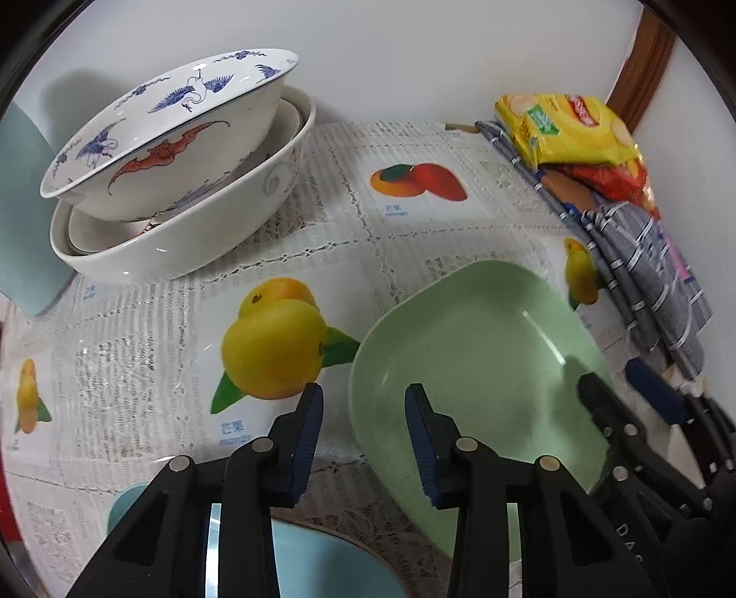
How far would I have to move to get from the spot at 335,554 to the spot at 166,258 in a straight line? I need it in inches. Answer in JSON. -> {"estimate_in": 5.7}
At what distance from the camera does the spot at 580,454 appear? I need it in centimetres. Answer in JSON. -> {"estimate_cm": 11.9}
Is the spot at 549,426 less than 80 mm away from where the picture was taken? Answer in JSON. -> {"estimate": false}
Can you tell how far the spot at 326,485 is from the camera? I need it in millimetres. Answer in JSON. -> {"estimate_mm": 117}
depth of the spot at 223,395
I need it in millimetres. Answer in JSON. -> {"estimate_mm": 124}
